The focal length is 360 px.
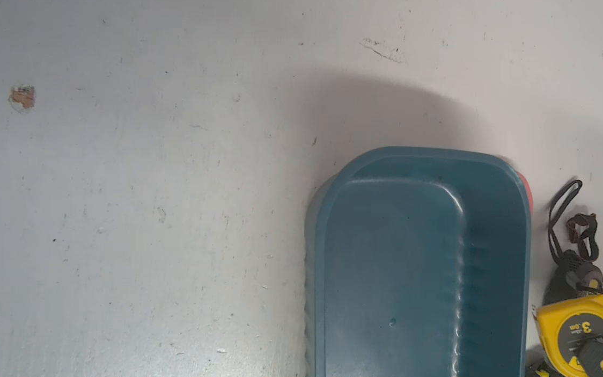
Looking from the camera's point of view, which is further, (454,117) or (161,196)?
(454,117)

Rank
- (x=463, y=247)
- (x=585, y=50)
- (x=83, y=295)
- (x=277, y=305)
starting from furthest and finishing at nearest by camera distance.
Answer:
(x=585, y=50) → (x=463, y=247) → (x=277, y=305) → (x=83, y=295)

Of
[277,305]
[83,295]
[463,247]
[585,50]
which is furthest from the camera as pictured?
[585,50]

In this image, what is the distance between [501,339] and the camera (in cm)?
25.4

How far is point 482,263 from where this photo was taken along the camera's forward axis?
27.1cm

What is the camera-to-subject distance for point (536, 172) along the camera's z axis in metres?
0.335

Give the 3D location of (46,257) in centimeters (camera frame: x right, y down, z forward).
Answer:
(-13.0, 3.5, 22.0)

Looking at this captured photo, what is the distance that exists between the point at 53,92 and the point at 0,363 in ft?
0.434

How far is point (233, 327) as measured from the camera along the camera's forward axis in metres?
0.245

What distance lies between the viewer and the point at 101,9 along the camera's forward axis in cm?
22.5

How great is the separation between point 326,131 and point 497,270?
0.167 m

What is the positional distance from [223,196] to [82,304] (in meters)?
0.092

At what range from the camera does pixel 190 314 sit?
0.238m

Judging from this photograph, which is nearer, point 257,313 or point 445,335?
point 257,313

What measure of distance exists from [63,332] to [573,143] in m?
0.464

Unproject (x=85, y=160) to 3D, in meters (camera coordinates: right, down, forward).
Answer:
(-0.112, -0.013, 0.224)

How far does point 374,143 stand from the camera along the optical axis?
0.275 meters

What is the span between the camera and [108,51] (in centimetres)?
22.6

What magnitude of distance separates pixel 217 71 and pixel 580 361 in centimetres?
31.4

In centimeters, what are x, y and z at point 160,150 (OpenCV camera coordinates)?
(-7.9, -1.9, 23.3)

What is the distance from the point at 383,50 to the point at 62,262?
240 millimetres

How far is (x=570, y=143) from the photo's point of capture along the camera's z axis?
35.2 cm
